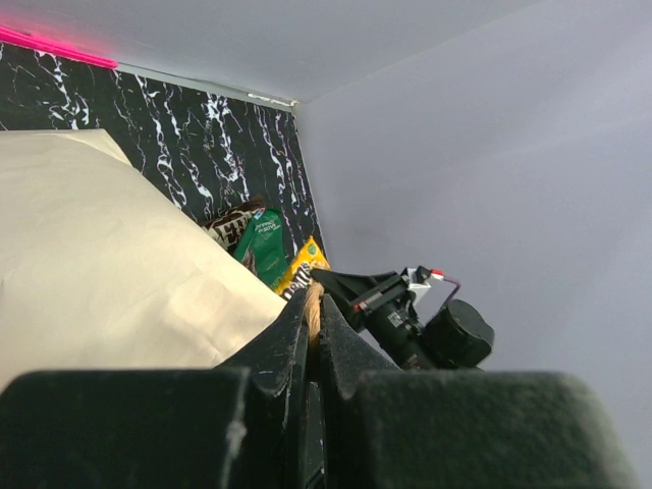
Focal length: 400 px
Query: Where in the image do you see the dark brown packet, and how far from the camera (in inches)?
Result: (230,222), 23.8 inches
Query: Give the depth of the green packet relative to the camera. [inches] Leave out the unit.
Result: 25.1
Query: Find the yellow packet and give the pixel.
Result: (303,267)
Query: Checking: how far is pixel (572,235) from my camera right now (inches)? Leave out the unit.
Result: 27.3
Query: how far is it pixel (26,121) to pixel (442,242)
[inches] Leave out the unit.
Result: 27.7
